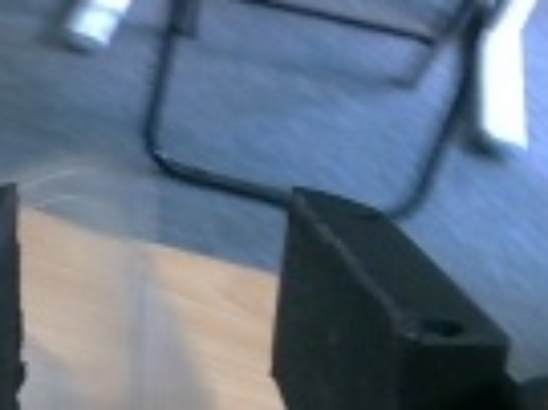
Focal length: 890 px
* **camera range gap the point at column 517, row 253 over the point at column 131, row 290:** 1.0 metres
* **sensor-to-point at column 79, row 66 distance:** 1.6 metres
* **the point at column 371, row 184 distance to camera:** 1.5 metres
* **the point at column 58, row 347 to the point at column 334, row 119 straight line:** 1.2 metres
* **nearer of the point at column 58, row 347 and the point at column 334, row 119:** the point at column 58, row 347
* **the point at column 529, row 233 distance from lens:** 1.5 metres
